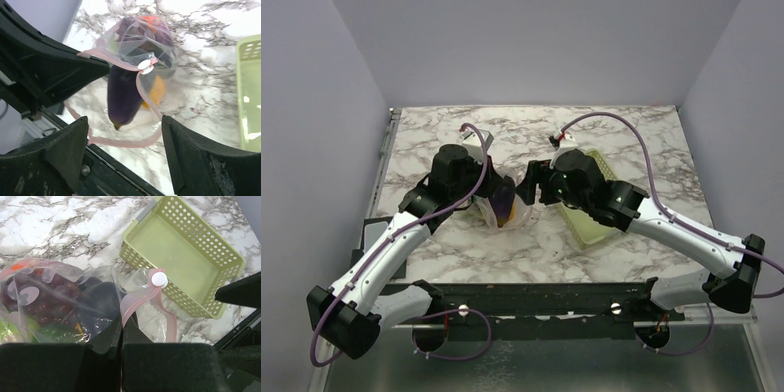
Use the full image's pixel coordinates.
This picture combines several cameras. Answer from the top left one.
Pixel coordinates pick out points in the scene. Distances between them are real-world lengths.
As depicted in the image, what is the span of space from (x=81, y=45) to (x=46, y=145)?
1.772 feet

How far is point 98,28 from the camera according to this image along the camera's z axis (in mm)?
536

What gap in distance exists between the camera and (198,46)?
38.4 cm

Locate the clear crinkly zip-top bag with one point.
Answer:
(135,37)

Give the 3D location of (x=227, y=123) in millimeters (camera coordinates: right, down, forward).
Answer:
(203, 52, 335)

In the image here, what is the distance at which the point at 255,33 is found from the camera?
335 millimetres

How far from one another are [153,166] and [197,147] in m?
0.349

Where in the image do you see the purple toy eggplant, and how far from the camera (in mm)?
[122,94], 233 mm

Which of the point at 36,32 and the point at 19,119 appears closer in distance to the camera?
the point at 36,32

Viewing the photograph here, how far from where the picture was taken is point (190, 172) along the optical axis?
0.079 meters

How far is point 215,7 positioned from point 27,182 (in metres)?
0.471

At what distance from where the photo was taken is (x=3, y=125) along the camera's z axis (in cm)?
60.3

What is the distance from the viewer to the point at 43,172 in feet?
0.242

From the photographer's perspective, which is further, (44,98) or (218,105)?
(218,105)

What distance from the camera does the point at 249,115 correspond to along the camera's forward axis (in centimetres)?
31.9

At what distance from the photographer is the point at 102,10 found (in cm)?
53.9

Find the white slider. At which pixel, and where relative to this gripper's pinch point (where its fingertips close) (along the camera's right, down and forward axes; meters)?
[145, 66], offset (0.021, -0.055, 0.024)

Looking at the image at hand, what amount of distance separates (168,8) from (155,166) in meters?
0.413

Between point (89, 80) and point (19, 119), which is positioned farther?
point (19, 119)

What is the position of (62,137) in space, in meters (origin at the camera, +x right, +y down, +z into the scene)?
(-0.041, 0.023, 0.095)
